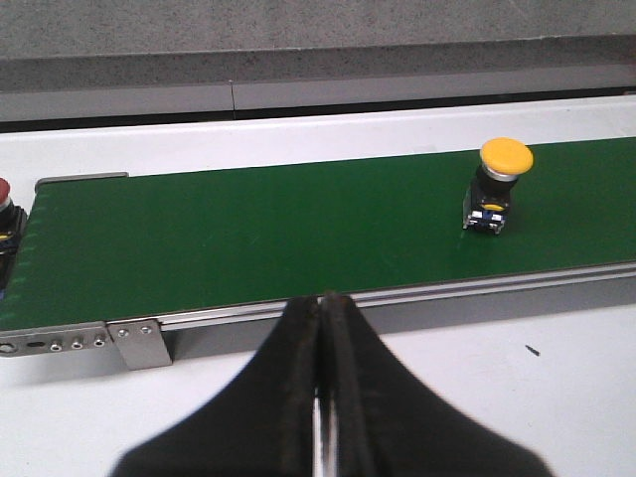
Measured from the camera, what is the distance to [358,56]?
1.837 ft

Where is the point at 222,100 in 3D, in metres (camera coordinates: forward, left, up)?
(0.594, 0.118, 0.141)

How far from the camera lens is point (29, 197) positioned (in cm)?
50.7

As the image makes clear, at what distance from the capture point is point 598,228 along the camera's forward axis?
41.2 centimetres

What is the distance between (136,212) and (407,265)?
22.7 cm

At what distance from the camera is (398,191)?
1.432 feet

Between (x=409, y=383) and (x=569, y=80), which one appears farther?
(x=569, y=80)

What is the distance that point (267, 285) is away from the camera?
1.194 ft

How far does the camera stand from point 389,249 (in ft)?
1.282

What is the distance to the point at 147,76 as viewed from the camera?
54.3 cm

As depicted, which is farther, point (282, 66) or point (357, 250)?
point (282, 66)

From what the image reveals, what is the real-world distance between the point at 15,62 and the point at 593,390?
62.2cm

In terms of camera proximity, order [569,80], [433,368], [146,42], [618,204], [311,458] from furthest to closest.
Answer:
[569,80] > [146,42] > [618,204] > [433,368] > [311,458]

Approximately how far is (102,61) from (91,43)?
0.025 meters

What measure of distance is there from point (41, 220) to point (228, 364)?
19.1 centimetres

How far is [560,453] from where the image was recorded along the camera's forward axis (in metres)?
0.358

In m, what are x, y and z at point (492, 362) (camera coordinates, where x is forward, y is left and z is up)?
(0.405, -0.143, -0.120)

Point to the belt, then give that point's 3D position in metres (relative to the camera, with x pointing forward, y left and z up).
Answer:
[299,234], at (0.399, 0.016, -0.014)
